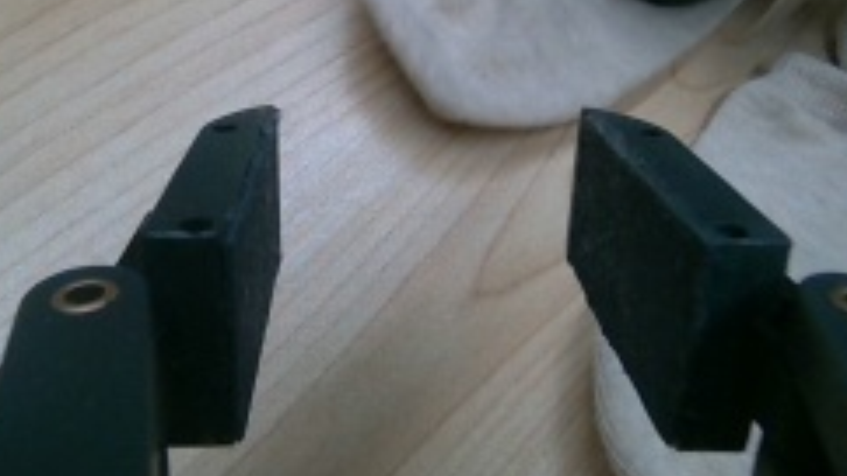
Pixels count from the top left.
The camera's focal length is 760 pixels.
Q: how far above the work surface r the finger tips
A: I'd estimate 0.040 meters.
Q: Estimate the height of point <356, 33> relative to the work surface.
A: It's 0.000 meters up.
